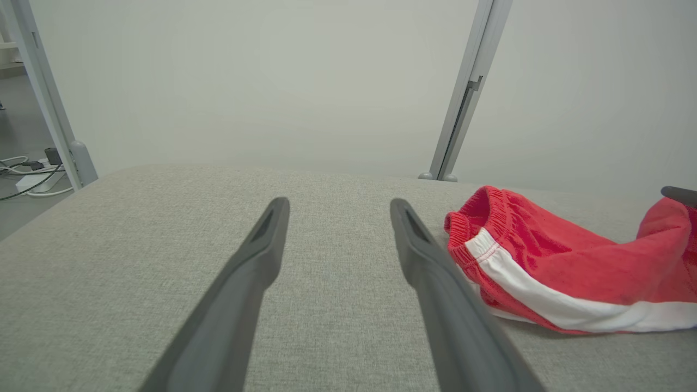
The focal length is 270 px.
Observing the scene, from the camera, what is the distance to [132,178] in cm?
37.7

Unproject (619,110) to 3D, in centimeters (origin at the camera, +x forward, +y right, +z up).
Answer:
(65.2, 69.8, 19.9)

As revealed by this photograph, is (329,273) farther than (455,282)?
Yes

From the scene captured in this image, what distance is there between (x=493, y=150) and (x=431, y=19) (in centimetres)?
37.1

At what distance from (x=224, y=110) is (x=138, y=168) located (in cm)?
30.2

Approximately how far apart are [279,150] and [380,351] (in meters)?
0.617

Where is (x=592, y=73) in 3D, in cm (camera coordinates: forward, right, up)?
(61.0, 58.4, 27.3)

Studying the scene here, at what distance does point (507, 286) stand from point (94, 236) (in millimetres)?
380

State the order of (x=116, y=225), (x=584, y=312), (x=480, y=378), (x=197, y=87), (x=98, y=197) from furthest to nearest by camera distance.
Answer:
(x=197, y=87) > (x=98, y=197) > (x=116, y=225) > (x=584, y=312) > (x=480, y=378)

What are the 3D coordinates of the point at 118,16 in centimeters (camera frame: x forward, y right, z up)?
(56.3, -50.7, 38.2)

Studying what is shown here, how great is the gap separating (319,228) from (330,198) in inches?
2.74

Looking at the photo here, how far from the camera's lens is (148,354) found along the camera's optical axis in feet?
0.567

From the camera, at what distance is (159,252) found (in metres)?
0.247

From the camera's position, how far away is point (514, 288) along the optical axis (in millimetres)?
189

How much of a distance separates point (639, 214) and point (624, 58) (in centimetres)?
42.5

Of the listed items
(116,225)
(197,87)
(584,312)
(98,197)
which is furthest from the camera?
(197,87)

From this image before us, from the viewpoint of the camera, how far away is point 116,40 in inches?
23.21

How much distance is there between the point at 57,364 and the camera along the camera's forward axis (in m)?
0.158

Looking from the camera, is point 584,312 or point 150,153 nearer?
point 584,312

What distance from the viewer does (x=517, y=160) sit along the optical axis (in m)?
0.733

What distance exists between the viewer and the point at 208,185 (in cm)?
36.8

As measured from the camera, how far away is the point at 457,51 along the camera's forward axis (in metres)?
0.595

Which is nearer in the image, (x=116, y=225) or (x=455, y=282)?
(x=455, y=282)
